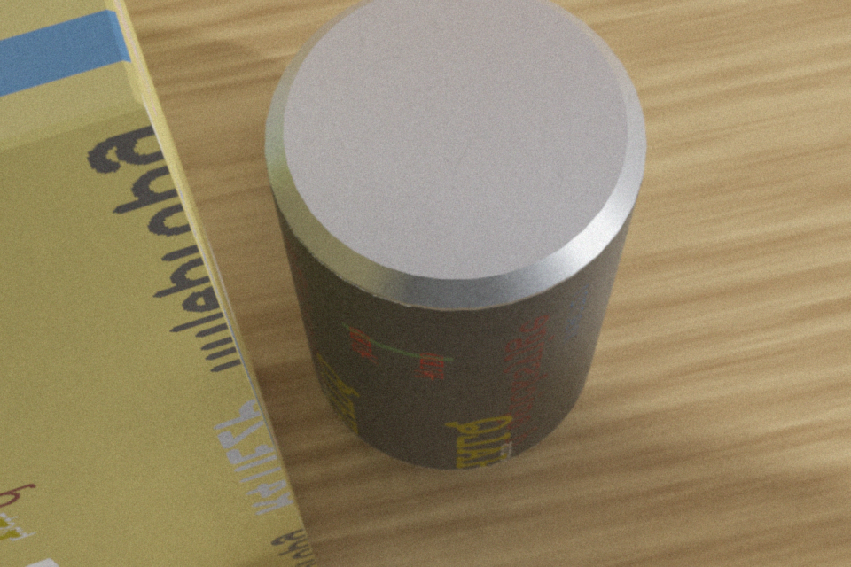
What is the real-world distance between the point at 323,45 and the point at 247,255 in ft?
0.375

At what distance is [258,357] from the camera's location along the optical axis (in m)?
0.357

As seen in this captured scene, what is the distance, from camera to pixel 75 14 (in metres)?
0.143

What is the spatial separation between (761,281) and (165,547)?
0.586 ft

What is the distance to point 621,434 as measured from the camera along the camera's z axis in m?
0.347

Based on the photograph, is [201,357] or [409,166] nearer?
[201,357]

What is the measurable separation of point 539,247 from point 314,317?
0.063 meters

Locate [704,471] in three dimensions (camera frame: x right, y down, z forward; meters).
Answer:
(0.071, 0.048, 0.342)

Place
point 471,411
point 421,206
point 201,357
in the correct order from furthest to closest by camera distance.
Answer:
point 471,411
point 421,206
point 201,357

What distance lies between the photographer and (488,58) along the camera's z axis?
0.866 ft

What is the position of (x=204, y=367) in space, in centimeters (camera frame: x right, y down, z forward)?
(-3.3, 1.3, 20.1)

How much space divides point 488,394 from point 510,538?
0.061 metres

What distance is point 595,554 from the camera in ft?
1.095

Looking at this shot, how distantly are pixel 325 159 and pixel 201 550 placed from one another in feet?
0.292

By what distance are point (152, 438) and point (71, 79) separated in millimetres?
92

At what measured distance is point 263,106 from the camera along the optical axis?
15.32 inches

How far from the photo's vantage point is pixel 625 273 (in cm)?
36.6

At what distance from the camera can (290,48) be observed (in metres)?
0.397

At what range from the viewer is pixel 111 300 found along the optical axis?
0.567ft

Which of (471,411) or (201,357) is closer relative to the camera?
(201,357)

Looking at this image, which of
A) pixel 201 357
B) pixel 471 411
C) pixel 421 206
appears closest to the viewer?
pixel 201 357

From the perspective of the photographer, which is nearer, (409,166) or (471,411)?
(409,166)

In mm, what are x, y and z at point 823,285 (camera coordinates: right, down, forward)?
(107, 1, 363)
